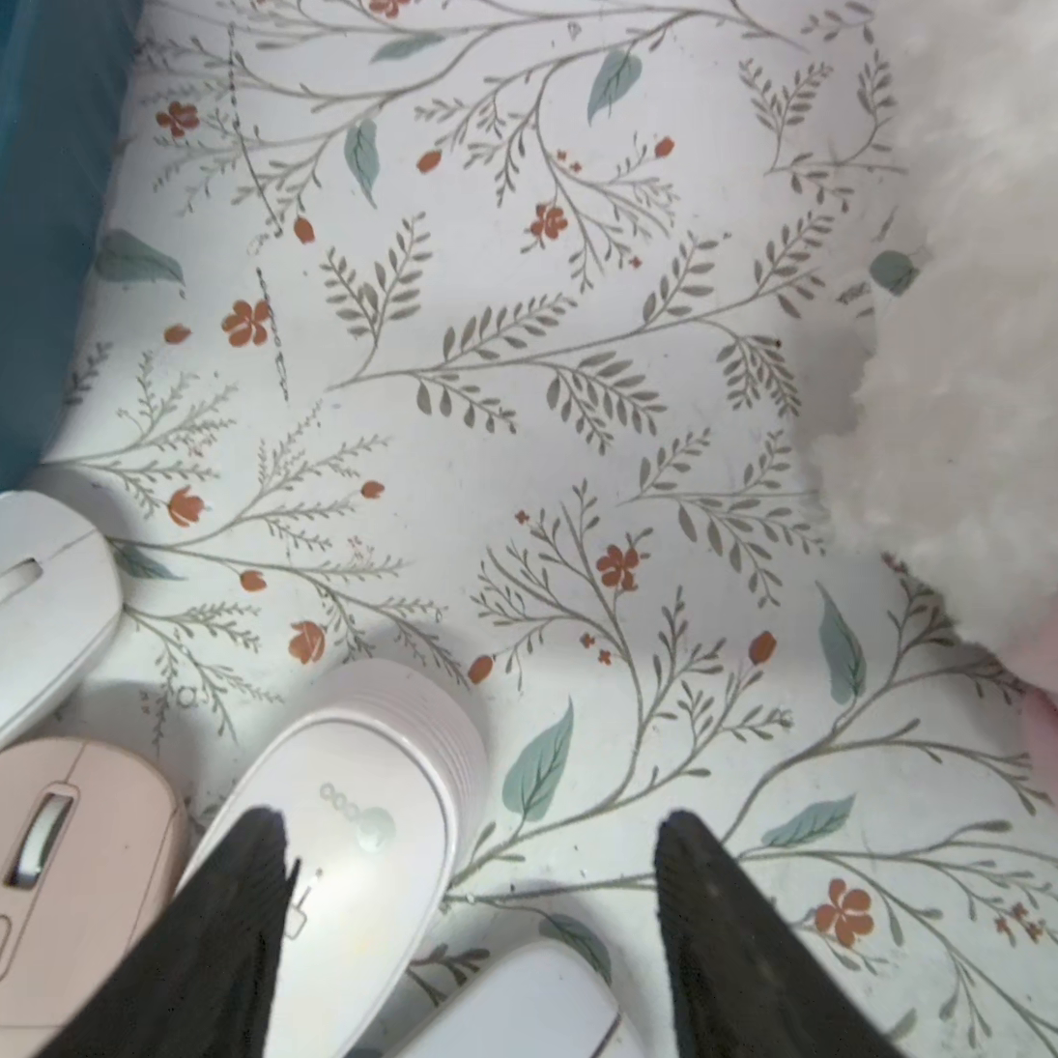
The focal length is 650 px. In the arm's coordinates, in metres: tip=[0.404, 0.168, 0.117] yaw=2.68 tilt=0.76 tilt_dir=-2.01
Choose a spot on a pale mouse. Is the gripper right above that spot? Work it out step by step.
Pale mouse: at (364, 817)
Spot straight below the gripper: (478, 786)
Gap right in the picture ~ -0.027 m
Gap up in the picture ~ -0.006 m
Picture right, in the arm's axes = (cos(yaw), sin(yaw)) = (cos(2.68), sin(2.68)) = (-0.895, 0.445)
Picture up, in the arm's axes = (-sin(yaw), cos(yaw)) = (-0.445, -0.895)
Move = gap right * picture right + gap up * picture up = -0.027 * (-0.895, 0.445) + (-0.006) * (-0.445, -0.895) = (0.027, -0.007) m
Target = tip + move = (0.404, 0.168) + (0.027, -0.007) = (0.431, 0.161) m
Length of the move = sqrt(0.027**2 + (-0.007)**2) = 0.028 m
Lined up (within 0.02 m)? 0.028 >= 0.02, so no
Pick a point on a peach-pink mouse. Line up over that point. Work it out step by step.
Peach-pink mouse: at (31, 879)
Spot straight below the gripper: (478, 786)
Gap right in the picture ~ -0.106 m
Gap up in the picture ~ -0.019 m
Picture right, in the arm's axes = (cos(yaw), sin(yaw)) = (cos(2.68), sin(2.68)) = (-0.895, 0.445)
Picture up, in the arm's axes = (-sin(yaw), cos(yaw)) = (-0.445, -0.895)
Move = gap right * picture right + gap up * picture up = -0.106 * (-0.895, 0.445) + (-0.019) * (-0.445, -0.895) = (0.103, -0.030) m
Target = tip + move = (0.404, 0.168) + (0.103, -0.030) = (0.507, 0.138) m
Length of the move = sqrt(0.103**2 + (-0.030)**2) = 0.107 m
Lined up before moving (within 0.02 m)? 0.107 >= 0.02, so no
